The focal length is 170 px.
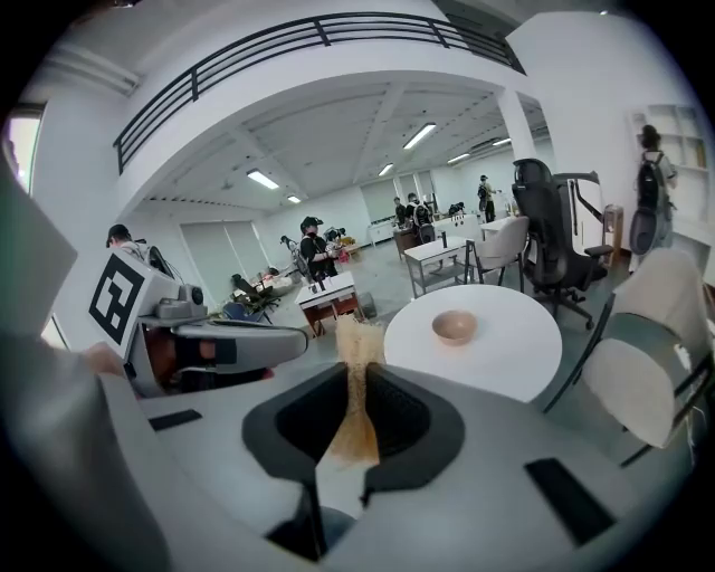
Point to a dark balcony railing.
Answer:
(336, 35)

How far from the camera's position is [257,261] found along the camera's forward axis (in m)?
5.025

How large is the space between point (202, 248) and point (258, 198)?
89.92 inches

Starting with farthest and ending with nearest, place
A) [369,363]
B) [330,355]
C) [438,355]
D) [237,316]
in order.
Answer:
1. [237,316]
2. [330,355]
3. [438,355]
4. [369,363]

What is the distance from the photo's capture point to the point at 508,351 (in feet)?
0.992

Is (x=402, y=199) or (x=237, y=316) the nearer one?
(x=237, y=316)

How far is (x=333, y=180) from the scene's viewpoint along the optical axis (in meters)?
5.012

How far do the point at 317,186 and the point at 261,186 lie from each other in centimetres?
210.3

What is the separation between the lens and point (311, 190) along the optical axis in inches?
204.92

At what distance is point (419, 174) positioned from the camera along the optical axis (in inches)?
203.86

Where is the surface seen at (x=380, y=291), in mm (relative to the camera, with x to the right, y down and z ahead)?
(387, 154, 3001)

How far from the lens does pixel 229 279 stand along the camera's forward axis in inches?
136.52

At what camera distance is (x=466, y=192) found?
5.096m

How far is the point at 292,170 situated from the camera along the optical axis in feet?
11.078

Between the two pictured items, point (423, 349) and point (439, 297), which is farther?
point (439, 297)

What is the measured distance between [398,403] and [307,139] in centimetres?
345.4

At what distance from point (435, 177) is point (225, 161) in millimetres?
5996

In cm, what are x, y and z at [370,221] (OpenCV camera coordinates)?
(39.5, -208.0, 557.2)
